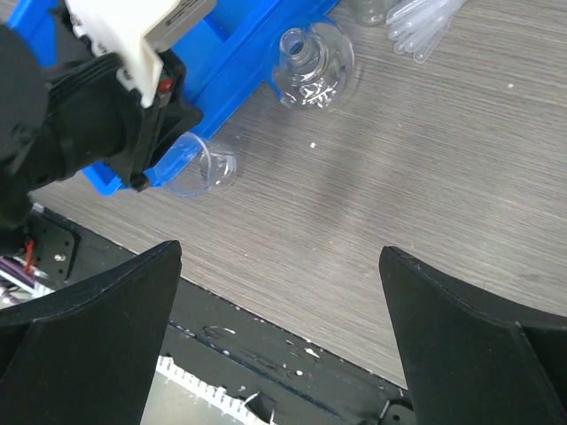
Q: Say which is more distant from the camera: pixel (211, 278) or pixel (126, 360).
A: pixel (211, 278)
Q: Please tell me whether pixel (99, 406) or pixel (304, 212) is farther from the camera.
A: pixel (304, 212)
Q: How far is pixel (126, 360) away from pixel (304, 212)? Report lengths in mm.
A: about 261 mm
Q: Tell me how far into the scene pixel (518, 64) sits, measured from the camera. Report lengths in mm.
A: about 281 mm
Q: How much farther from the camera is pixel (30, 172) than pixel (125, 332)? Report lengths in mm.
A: about 68 mm
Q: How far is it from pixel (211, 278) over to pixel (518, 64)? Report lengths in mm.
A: about 354 mm
